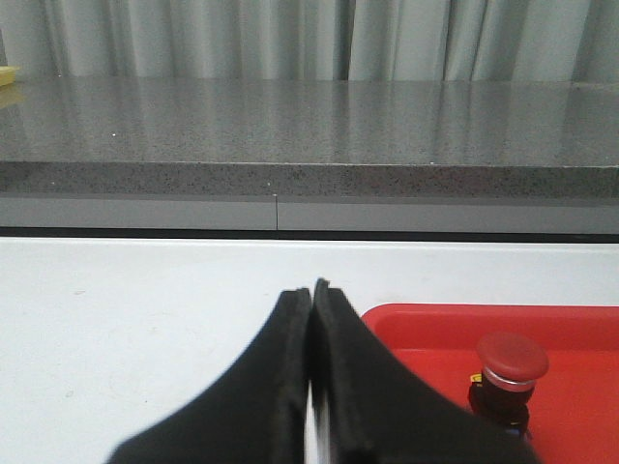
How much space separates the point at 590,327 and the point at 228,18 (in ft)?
3.04

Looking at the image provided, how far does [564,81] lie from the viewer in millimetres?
1045

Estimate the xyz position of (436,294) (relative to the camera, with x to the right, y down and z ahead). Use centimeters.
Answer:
(12.5, 8.3, 47.0)

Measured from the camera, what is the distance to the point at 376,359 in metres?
0.08

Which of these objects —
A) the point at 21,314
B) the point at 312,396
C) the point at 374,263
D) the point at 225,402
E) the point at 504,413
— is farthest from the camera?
the point at 374,263

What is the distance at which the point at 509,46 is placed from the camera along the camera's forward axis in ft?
3.54

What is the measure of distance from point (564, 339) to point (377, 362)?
0.37 meters

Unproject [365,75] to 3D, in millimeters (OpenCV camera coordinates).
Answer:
(126, -309, 1088)

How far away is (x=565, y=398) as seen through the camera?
0.34 metres

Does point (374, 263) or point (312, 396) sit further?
point (374, 263)

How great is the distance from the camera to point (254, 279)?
0.49 metres

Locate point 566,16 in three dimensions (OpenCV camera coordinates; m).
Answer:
(0.551, -0.417, 1.029)

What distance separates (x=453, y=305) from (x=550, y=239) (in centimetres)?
24.3

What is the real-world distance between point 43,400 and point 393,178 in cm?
38.6

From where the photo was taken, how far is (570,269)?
509 mm

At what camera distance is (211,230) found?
23.06 inches

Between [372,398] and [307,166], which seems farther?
[307,166]

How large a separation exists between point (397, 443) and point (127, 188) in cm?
54.2

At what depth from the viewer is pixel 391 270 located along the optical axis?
51.2cm

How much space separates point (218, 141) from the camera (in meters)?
0.61

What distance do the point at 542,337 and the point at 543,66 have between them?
34.77 inches

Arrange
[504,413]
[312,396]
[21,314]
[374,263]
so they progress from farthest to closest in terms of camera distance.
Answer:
[374,263] > [21,314] > [504,413] > [312,396]

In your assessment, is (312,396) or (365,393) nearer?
(365,393)
